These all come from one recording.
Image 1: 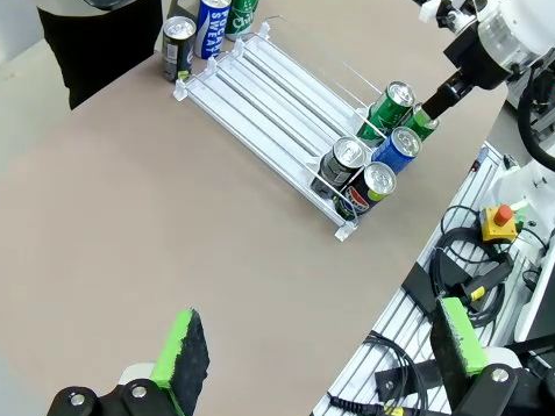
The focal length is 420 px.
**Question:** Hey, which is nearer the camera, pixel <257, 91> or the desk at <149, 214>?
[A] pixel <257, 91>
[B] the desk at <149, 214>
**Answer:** B

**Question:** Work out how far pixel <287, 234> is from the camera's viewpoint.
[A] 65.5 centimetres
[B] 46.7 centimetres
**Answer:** A

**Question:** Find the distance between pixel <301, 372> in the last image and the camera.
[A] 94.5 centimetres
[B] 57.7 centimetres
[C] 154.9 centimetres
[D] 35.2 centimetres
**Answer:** B

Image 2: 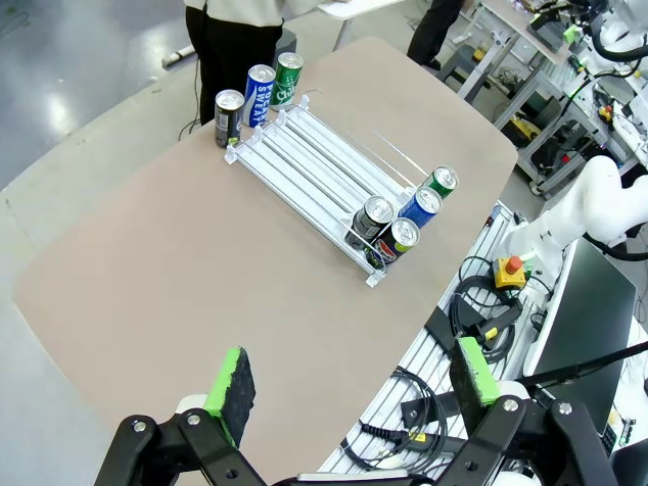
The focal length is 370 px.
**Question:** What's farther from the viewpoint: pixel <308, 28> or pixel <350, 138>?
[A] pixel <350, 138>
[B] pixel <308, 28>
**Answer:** B

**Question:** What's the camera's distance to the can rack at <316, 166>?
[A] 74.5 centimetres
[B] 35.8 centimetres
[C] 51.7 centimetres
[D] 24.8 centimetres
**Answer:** A

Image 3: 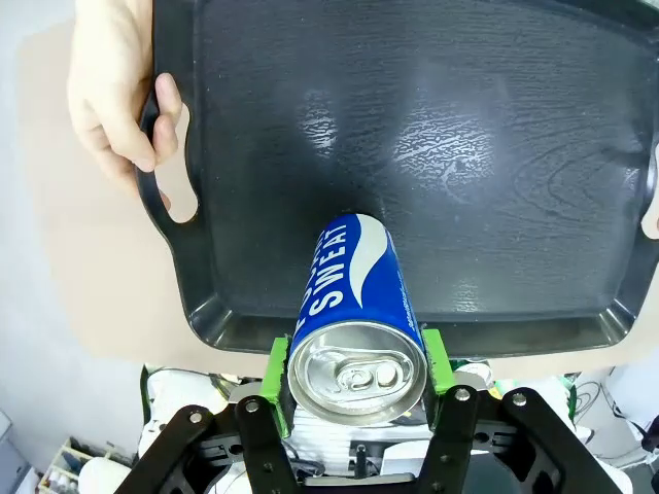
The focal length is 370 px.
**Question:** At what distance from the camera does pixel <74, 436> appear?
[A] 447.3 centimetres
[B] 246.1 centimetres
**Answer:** B

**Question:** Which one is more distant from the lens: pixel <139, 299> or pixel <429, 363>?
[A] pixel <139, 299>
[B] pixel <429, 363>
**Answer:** A

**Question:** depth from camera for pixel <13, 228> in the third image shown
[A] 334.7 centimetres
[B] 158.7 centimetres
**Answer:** B

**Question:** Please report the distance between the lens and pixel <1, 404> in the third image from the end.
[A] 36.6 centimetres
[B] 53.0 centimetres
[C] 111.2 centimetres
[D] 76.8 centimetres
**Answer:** C

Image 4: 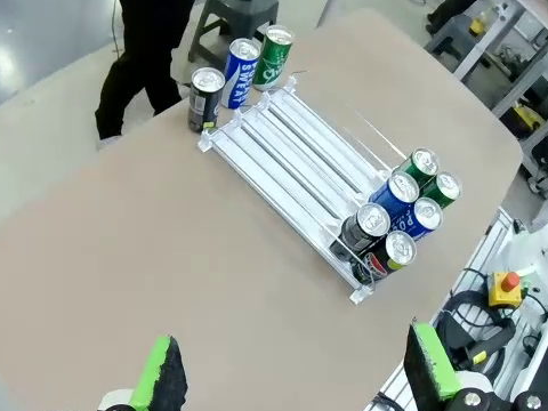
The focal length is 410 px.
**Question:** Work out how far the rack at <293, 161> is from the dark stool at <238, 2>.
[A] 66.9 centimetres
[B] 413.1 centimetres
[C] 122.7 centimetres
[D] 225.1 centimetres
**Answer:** C

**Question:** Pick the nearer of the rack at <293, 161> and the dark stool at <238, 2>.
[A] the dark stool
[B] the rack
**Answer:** B

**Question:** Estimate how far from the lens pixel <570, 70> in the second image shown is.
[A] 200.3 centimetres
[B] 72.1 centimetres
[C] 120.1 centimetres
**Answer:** A

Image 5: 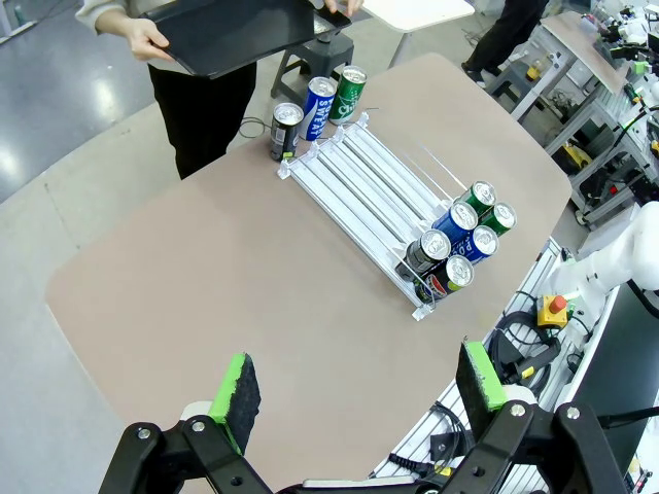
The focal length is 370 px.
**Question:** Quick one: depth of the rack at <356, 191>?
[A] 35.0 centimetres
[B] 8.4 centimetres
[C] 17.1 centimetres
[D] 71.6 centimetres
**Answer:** D

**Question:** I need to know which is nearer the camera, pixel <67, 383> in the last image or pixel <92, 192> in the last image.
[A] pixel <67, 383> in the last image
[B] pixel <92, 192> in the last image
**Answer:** A

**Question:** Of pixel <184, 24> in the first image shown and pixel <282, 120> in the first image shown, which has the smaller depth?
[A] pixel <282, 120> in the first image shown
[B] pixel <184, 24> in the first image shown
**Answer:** B

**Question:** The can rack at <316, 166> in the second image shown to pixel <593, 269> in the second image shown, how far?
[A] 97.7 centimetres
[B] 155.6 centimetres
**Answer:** A

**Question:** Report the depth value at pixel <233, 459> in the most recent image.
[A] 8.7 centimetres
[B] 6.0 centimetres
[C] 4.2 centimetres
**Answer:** A

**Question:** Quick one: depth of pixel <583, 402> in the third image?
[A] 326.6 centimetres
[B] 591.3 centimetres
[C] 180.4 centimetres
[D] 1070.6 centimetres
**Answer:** C

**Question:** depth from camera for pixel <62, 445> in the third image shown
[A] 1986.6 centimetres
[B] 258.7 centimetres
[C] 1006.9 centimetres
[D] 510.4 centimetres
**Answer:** B

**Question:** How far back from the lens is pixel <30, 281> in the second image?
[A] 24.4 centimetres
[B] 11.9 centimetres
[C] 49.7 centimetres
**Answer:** C

